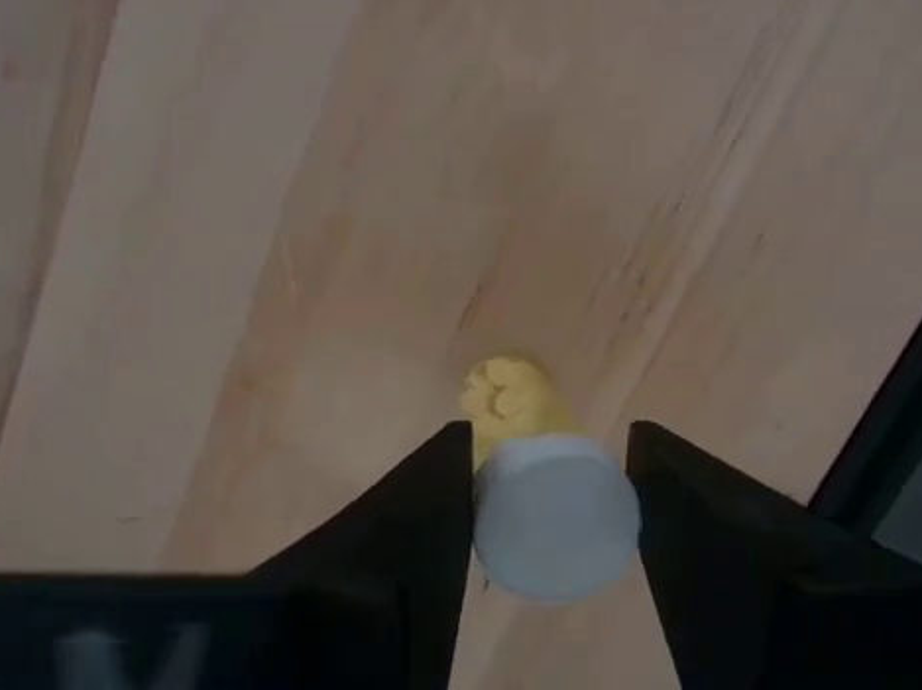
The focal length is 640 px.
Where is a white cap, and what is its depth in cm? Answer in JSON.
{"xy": [557, 500], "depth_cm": 9.6}
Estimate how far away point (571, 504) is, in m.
0.097
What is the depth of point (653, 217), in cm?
14.8
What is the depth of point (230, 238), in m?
0.147
